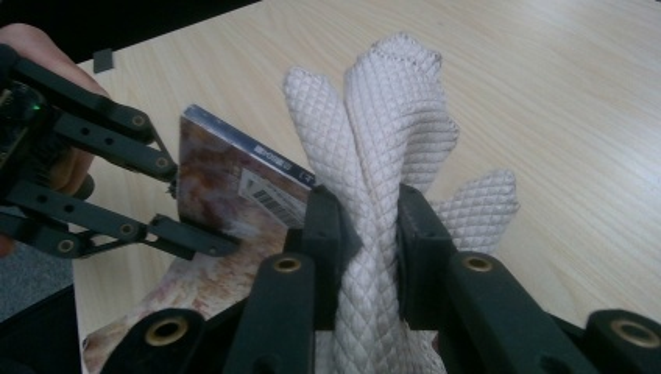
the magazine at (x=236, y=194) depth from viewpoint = 14.3 cm.
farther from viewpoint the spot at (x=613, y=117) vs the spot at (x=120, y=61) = The spot at (x=120, y=61).
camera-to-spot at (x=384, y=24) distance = 38.3 cm.
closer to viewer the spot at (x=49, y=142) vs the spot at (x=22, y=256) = The spot at (x=49, y=142).
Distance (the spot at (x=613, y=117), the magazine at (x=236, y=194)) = 30.1 cm.
